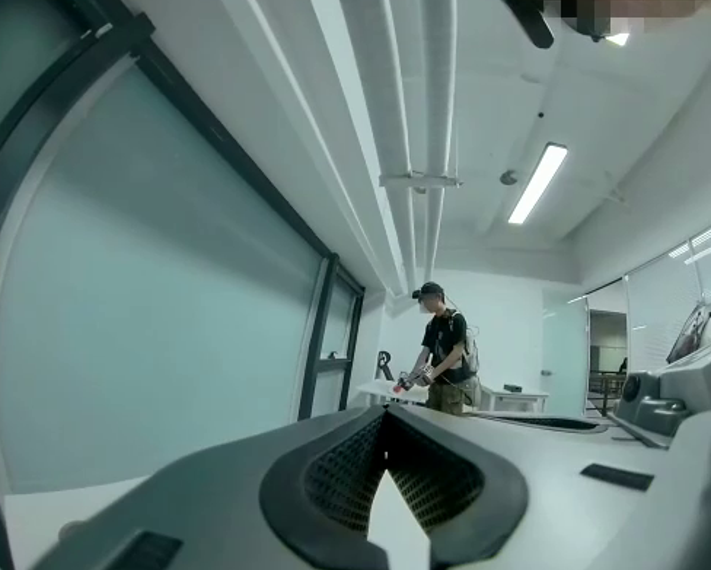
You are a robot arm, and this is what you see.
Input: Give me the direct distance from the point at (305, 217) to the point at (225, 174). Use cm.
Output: 54.7 cm
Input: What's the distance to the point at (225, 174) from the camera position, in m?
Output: 0.831 m
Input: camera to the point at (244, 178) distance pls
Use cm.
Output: 93.0 cm
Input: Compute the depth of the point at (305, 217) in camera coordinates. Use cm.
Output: 131.6 cm
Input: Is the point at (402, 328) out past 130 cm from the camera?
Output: Yes
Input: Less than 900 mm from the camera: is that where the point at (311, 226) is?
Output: No
